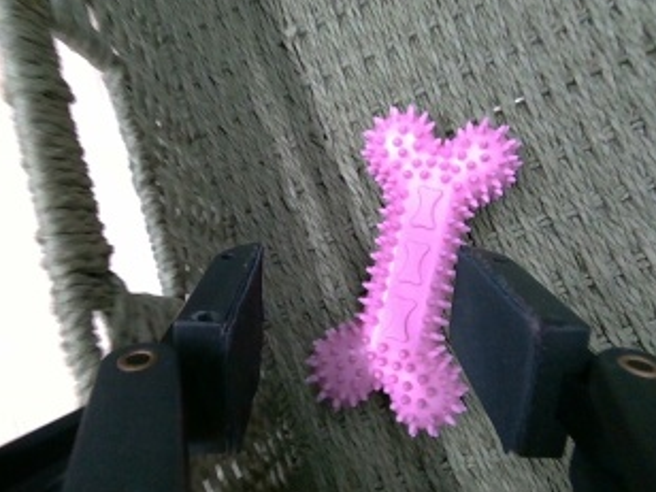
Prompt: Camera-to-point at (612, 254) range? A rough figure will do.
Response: It's roughly 182 millimetres from the lens.

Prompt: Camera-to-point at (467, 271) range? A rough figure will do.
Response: It's roughly 98 millimetres from the lens.

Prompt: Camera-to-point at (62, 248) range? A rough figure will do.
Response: It's roughly 94 millimetres from the lens.

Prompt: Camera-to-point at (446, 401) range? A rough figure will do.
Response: It's roughly 159 millimetres from the lens.

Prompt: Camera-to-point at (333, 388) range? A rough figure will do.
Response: It's roughly 167 millimetres from the lens.

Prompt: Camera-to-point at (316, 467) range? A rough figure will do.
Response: It's roughly 191 millimetres from the lens.

